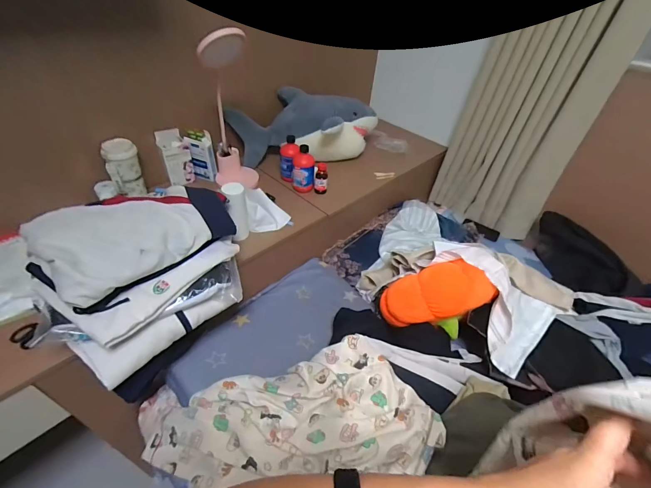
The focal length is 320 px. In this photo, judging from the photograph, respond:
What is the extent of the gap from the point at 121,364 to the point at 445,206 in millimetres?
1379

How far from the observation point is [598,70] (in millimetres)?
961

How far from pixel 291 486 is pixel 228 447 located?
51.0 centimetres

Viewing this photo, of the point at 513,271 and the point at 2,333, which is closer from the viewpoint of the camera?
the point at 2,333

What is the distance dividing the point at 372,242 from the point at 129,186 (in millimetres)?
812

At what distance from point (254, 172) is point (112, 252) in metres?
0.648

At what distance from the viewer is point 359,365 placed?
0.726 metres

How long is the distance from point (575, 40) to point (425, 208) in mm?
658

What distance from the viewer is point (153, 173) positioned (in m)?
1.070

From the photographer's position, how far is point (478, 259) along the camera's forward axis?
818mm

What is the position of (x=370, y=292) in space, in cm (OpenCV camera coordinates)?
(13.8, 14.9, 98.3)

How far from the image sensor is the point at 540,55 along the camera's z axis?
3.331ft

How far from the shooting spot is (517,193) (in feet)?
4.204

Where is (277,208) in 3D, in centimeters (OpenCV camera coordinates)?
(-14.5, -10.7, 97.1)

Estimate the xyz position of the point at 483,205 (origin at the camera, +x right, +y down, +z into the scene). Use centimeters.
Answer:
(68.6, -16.9, 138.5)

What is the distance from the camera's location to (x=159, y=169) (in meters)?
1.087

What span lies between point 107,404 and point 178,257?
50.9 cm

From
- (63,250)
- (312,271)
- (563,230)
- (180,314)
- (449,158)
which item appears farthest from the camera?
(449,158)

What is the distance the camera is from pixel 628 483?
281mm

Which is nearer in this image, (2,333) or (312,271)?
(2,333)

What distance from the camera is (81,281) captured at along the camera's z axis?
0.555 m

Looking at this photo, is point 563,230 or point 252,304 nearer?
point 252,304

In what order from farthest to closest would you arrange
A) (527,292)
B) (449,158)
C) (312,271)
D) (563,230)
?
(449,158) → (563,230) → (312,271) → (527,292)
